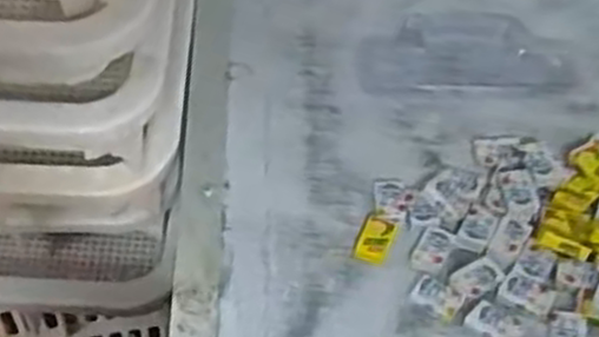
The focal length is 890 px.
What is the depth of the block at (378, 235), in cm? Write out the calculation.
Edges: (384, 217), (364, 263)
Actual span ~ 2.8 cm
Apparent span = sqrt((384 - 364)**2 + (263 - 217)**2) = 50 px
Depth = focal length * actual span / apparent span = 890 * 2.8 / 50 = 49.8 cm
